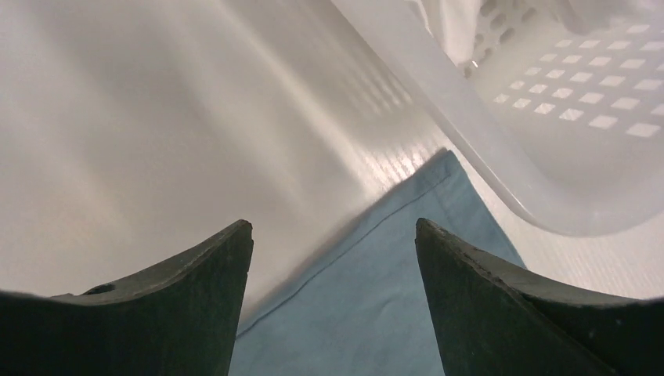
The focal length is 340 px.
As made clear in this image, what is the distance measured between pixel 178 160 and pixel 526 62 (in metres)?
0.205

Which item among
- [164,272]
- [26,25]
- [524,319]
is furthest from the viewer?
[26,25]

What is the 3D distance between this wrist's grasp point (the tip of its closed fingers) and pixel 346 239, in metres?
0.061

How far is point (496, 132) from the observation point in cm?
9.6

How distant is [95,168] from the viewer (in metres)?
0.184

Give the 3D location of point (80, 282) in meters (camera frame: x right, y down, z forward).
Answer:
(-0.150, 0.055, 0.196)

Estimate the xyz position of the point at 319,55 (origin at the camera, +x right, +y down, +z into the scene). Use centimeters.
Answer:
(-0.9, -7.4, 18.5)

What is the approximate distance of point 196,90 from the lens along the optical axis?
7.16 inches

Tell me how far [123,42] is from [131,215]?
0.093 meters

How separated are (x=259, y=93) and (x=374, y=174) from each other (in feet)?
0.264

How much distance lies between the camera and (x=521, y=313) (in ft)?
0.216

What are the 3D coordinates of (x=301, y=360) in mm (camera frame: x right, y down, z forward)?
(-22, 114, 222)

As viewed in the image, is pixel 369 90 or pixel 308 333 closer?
pixel 369 90

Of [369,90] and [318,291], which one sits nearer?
[369,90]

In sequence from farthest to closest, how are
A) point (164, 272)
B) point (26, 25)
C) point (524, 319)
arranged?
point (26, 25) → point (164, 272) → point (524, 319)

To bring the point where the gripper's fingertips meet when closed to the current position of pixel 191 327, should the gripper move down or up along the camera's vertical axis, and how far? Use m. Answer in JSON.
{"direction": "down", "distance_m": 0.019}

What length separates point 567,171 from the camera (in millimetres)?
118

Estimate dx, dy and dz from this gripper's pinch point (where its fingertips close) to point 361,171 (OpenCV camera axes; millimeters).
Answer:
(16, -28, 51)

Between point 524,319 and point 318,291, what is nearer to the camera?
point 524,319

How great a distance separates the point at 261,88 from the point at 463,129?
0.411 feet

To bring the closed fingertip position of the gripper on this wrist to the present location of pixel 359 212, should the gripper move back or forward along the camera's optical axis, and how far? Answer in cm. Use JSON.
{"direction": "forward", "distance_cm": 5.6}

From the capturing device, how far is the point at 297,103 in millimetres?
189

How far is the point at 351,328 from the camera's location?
22.2 centimetres

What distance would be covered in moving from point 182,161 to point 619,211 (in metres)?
0.195

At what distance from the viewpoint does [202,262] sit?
0.314ft

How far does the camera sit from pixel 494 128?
0.096m

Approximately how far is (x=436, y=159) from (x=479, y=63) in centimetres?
5.9
